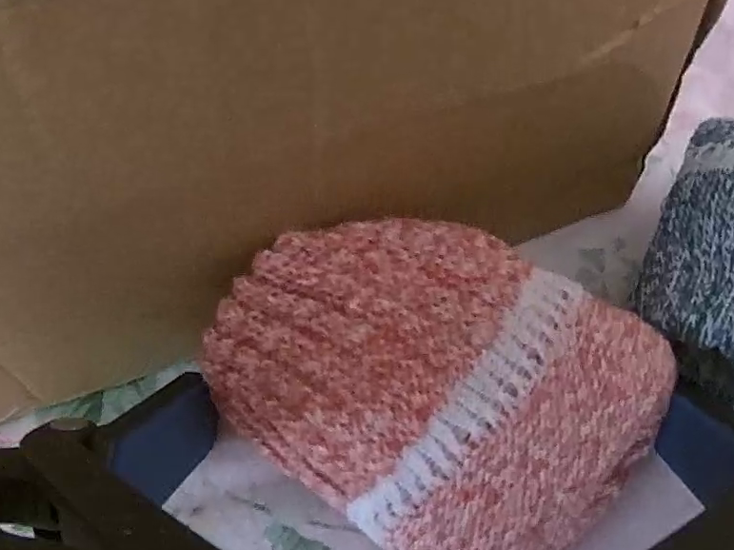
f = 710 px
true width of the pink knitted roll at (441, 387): 7.9 cm.
